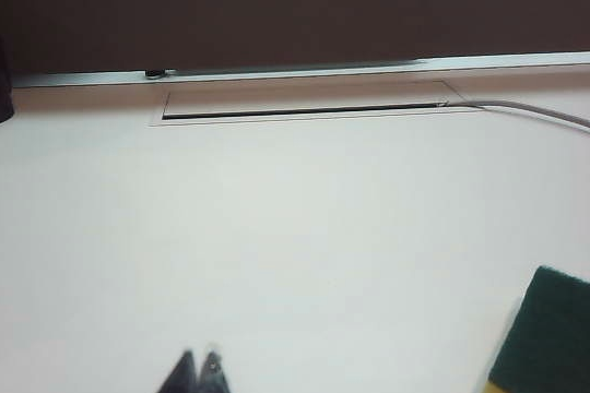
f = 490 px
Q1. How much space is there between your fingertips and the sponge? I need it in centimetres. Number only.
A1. 21.6

